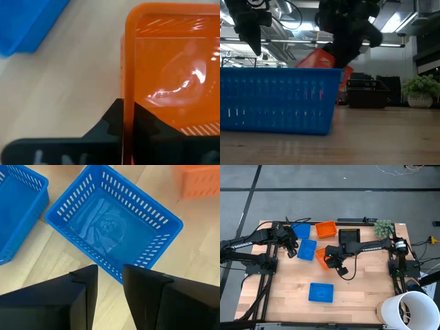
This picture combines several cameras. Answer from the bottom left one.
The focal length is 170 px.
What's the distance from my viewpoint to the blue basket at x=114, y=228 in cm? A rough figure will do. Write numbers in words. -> twenty-eight centimetres
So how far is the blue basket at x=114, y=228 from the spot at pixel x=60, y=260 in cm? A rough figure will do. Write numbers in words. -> eleven centimetres
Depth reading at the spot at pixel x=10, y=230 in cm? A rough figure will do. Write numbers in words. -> twenty-seven centimetres
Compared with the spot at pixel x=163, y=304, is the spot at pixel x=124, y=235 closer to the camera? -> nope
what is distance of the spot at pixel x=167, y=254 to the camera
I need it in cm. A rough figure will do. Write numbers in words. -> twenty-eight centimetres
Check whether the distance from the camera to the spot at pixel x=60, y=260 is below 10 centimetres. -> nope
